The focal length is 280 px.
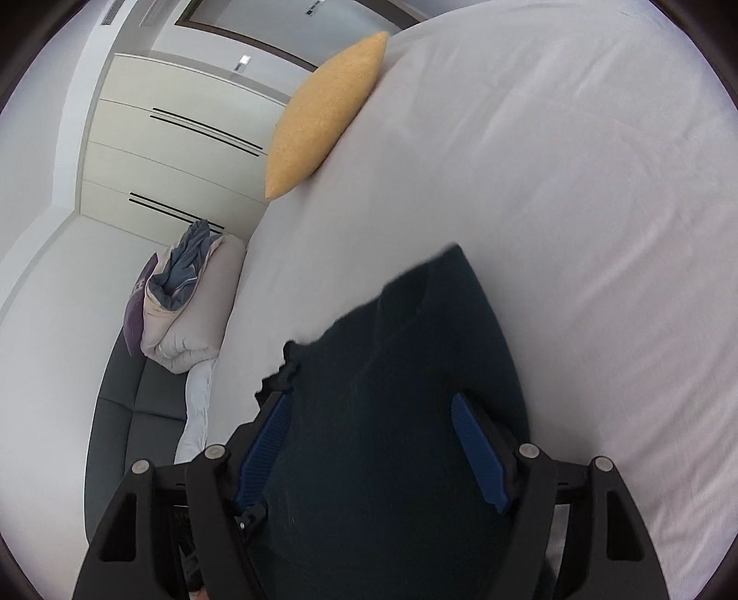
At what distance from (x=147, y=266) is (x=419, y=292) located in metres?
1.489

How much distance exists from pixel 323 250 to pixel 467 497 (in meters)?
0.314

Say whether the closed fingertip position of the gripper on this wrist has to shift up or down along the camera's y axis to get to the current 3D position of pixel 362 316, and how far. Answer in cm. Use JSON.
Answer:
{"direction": "up", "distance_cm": 3.9}

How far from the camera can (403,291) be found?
0.165 meters

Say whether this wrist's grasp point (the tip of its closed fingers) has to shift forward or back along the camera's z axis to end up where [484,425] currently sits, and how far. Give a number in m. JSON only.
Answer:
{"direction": "back", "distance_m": 0.043}

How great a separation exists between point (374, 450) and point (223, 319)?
119.7 centimetres

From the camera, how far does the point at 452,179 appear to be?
0.172m

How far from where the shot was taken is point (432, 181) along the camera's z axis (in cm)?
19.2

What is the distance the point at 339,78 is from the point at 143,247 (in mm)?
2495

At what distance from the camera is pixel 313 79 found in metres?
0.410

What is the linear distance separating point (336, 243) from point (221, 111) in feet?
6.525

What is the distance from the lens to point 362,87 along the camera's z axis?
1.324 ft

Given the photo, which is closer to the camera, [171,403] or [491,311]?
[491,311]

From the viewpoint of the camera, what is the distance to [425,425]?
12.4 cm

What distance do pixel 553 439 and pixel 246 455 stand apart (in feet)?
0.338

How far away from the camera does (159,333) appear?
1047 millimetres

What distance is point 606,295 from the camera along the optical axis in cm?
7.7

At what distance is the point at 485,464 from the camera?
0.244 feet

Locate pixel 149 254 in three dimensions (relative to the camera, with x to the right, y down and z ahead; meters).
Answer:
(-1.960, -0.587, 1.910)

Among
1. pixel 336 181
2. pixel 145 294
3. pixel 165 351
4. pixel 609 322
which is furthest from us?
pixel 165 351

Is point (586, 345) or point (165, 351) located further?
point (165, 351)

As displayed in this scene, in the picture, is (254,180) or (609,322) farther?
(254,180)

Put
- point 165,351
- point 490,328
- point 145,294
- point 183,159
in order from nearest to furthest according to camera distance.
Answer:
point 490,328
point 145,294
point 165,351
point 183,159

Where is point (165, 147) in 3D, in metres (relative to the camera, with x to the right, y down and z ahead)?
(-1.532, -1.294, 1.403)

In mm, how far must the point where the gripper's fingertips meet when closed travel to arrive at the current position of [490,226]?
107

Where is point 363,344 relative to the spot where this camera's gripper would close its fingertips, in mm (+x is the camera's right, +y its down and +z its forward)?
(-6, -20, 68)

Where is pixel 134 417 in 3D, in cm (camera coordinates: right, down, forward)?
(-132.2, 54.7, 111.3)
